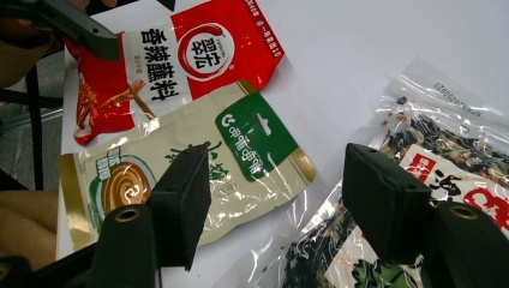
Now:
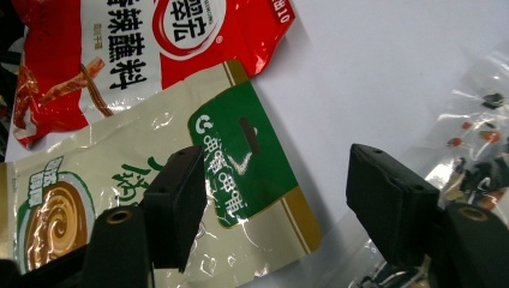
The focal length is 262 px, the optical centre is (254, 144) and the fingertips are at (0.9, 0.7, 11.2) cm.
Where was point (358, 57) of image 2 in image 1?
[325, 78]
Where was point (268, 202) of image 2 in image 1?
[279, 162]
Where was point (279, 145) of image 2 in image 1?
[283, 128]
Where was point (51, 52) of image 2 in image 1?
[103, 74]
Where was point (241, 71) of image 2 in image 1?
[251, 86]
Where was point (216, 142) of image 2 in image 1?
[239, 130]
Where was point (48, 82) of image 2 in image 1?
[105, 95]
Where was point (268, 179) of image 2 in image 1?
[278, 148]
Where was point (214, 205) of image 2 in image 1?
[240, 170]
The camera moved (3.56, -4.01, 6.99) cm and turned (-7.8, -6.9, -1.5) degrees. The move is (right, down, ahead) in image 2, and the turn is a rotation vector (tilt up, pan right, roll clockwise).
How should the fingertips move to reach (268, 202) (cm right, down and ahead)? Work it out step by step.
Same point in image 1: (279, 162)
Lens distortion: small
Without the rotation = (279, 162) rotated by (7.8, 6.9, 1.5) degrees = (311, 127)
Shift in y = 127 - 202 = -75 px
Pixels from centre = 127 - 144 = -17 px
Depth = (focal length × move down - pixels from centre × move ahead) / shift = (262 × (-4.01) - (-17) × 6.99) / (-75) = (-1050.62 - (-118.83)) / (-75) = -931.79 / (-75) = 12.4 cm
Right of the camera = (x - centre x) × depth / focal length = (268 - 254) × 12.4 / 262 = 0.7 cm
Down from the camera = (y - centre y) × depth / focal length = (202 - 144) × 12.4 / 262 = 2.7 cm
From the fingertips = (right, down, depth) - fingertips = (0.7, 2.7, 12.4) - (0.9, 0.7, 11.2) = (-0.2, 2.0, 1.2) cm
Between the fingers? no
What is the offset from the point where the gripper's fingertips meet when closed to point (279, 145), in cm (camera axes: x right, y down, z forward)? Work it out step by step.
Same point in image 1: (283, 128)
Lens distortion: small
Without the rotation = (283, 128) rotated by (7.8, 6.9, 1.5) degrees = (317, 92)
Shift in y = 92 - 145 = -53 px
Pixels from centre = 92 - 144 = -52 px
Depth = (focal length × move down - pixels from centre × move ahead) / shift = (262 × (-4.01) - (-52) × 6.99) / (-53) = (-1050.62 - (-363.48)) / (-53) = -687.14 / (-53) = 13.0 cm
Right of the camera = (x - centre x) × depth / focal length = (279 - 254) × 13.0 / 262 = 1.2 cm
Down from the camera = (y - centre y) × depth / focal length = (145 - 144) × 13.0 / 262 = 0.0 cm
From the fingertips = (right, down, depth) - fingertips = (1.2, 0.0, 13.0) - (0.9, 0.7, 11.2) = (0.3, -0.7, 1.8) cm
Between the fingers? no
